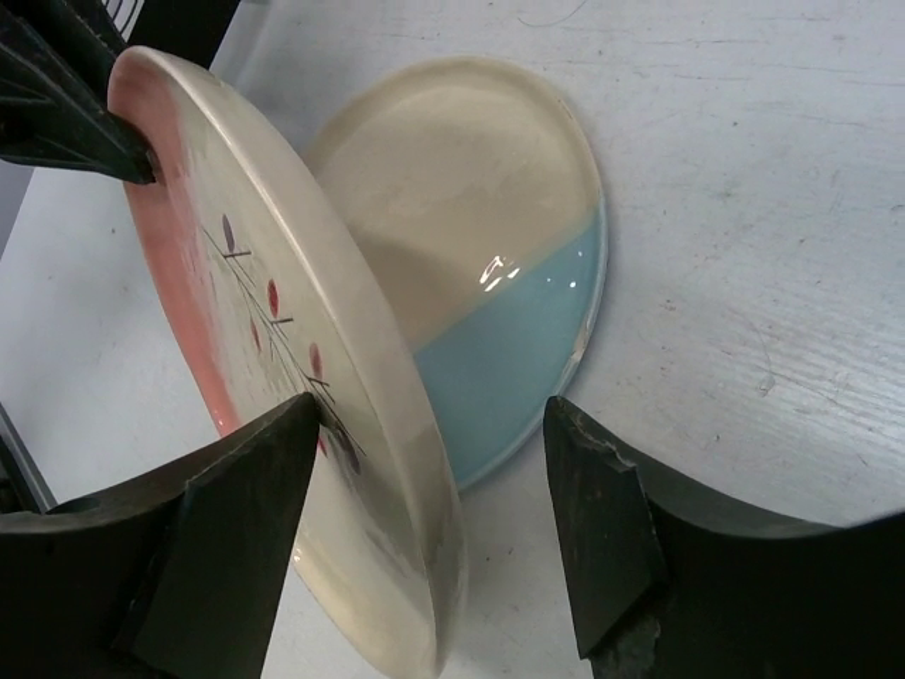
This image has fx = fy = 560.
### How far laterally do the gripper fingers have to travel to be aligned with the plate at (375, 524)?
Left: 13 mm.

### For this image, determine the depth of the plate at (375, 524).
Around 141 mm.

